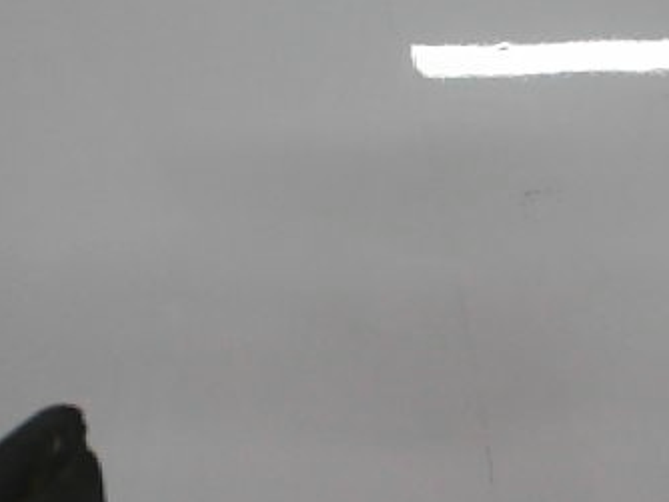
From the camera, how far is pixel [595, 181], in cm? About 32.5 cm from the camera.
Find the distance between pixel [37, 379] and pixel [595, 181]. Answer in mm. It comes to 213 mm.
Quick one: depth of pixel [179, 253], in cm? Close to 35.5 cm.
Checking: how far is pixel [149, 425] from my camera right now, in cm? Its depth is about 36.6 cm.
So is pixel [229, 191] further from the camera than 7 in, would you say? Yep.
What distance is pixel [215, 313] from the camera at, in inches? I'd say 14.0 in.
